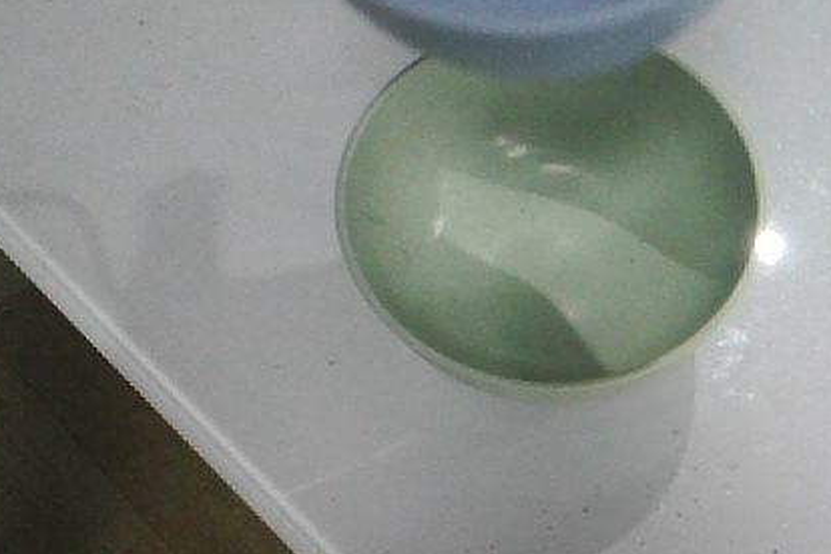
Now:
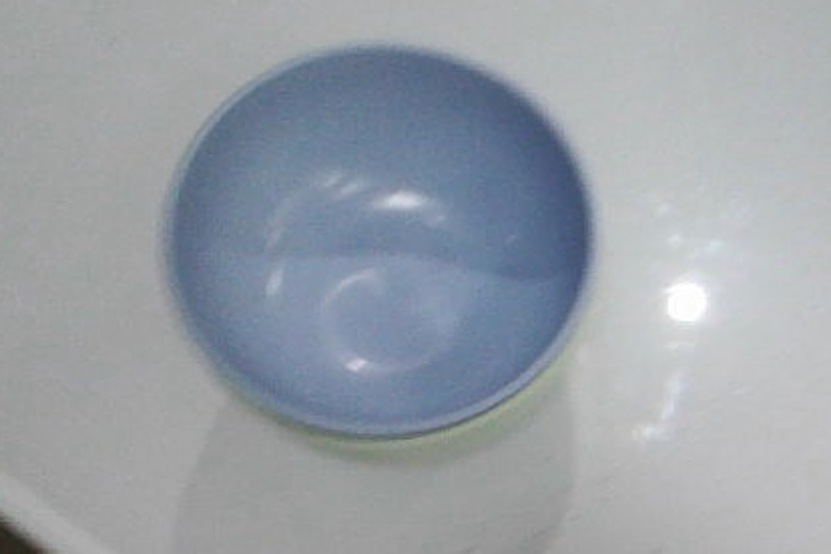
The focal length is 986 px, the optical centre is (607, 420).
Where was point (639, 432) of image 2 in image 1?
[762, 426]
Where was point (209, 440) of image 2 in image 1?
[346, 350]
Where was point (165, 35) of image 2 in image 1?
out of view
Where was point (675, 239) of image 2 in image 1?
out of view
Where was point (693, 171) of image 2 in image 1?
out of view
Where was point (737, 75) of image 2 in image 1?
out of view
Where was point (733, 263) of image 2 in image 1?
out of view
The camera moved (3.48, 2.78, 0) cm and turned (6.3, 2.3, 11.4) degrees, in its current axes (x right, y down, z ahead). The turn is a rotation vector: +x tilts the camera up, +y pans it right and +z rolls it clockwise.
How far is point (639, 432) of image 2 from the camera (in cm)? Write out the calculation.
In image 1: (762, 426)
Lens distortion: small
Without the rotation = (762, 426) rotated by (-6.3, -2.3, -11.4) degrees = (731, 507)
Disparity in x = 731 - 639 = 92 px
Pixels from centre = 731 - 607 = 124 px
Depth = (focal length * move right - pixels from centre * move ahead) / disparity = (986 * 3.48 - 124 * 0) / 92 = (3431.28 - 0) / 92 = 3431.28 / 92 = 37.3 cm
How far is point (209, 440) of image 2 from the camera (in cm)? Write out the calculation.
In image 1: (346, 350)
Lens distortion: small
Without the rotation = (346, 350) rotated by (-6.3, -2.3, -11.4) degrees = (305, 515)
Disparity in x = 305 - 209 = 96 px
Pixels from centre = 305 - 607 = -302 px
Depth = (focal length * move right - pixels from centre * move ahead) / disparity = (986 * 3.48 - (-302) * 0) / 96 = (3431.28 - 0) / 96 = 3431.28 / 96 = 35.7 cm
